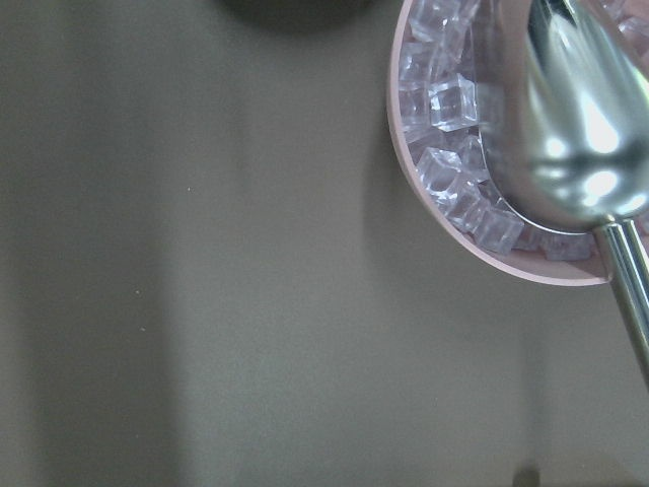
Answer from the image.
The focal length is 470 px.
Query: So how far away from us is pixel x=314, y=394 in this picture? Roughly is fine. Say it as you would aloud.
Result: thirty-three centimetres
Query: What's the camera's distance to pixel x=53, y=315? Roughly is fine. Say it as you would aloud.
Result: thirty centimetres
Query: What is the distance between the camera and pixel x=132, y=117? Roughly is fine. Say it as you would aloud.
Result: twenty-nine centimetres
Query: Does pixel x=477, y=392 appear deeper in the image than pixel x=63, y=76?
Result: yes
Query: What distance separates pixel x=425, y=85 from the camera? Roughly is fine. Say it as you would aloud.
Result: twenty-five centimetres
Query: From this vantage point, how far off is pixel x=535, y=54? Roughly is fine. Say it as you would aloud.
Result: twenty-four centimetres
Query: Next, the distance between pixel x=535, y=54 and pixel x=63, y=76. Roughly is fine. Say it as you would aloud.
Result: twenty-seven centimetres
